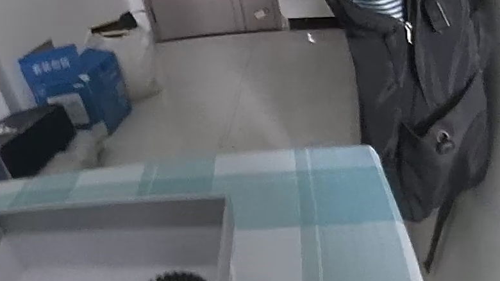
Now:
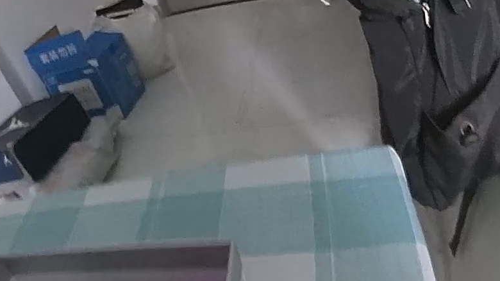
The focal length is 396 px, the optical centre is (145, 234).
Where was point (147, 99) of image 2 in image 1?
[132, 119]
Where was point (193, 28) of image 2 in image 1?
[182, 55]
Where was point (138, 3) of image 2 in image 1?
[133, 25]
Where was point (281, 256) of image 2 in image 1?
[268, 231]
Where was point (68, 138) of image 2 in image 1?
[53, 147]
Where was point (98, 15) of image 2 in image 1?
[93, 32]
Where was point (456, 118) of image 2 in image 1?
[433, 126]
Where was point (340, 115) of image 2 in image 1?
[320, 144]
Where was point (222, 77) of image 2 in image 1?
[207, 103]
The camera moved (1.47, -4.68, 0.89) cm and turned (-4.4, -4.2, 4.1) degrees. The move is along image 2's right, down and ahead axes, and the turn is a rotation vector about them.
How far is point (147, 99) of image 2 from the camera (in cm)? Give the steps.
Same point in image 1: (132, 119)
Lens distortion: too large to triangulate
Estimated depth ~ 149.1 cm
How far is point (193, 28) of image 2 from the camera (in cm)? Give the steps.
Same point in image 1: (182, 55)
Lens distortion: too large to triangulate
Estimated depth ~ 193.6 cm
